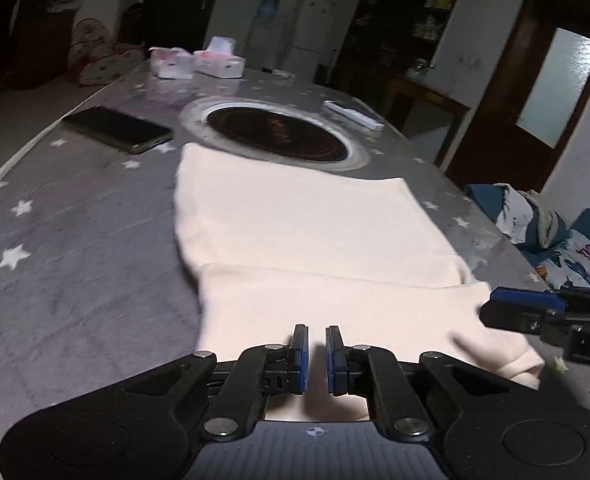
Query: From this vantage point, how far off is the point at (x=476, y=98)? Give it in cm. Leave out the unit.
Result: 212.3
Query: Give a pixel on the round dark inset hotplate, and its distance along the optical axis in cm.
Result: (x=277, y=129), 51.8 centimeters
